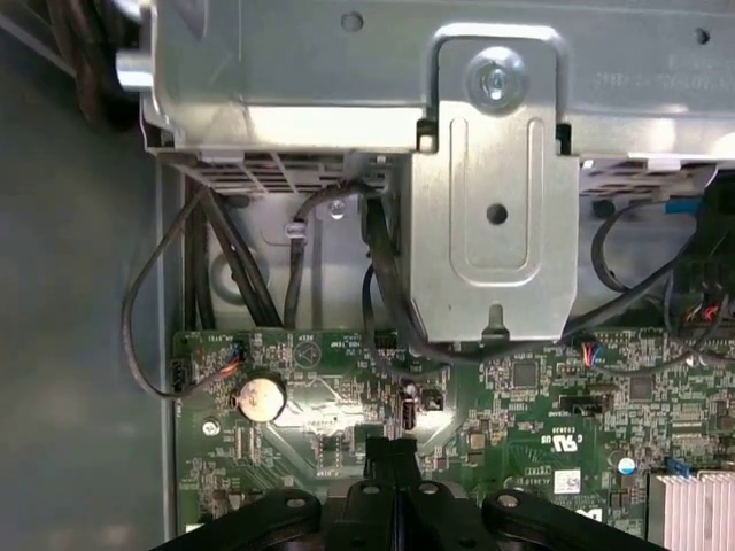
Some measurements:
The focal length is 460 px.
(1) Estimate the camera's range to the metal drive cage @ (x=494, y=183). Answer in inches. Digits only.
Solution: 5
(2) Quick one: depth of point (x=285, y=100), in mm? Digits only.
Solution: 123
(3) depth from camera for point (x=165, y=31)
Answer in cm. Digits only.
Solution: 7
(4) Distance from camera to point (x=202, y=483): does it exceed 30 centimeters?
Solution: No.
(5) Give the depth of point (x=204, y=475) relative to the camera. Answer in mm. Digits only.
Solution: 207
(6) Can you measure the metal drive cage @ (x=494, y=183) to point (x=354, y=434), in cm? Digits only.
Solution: 14
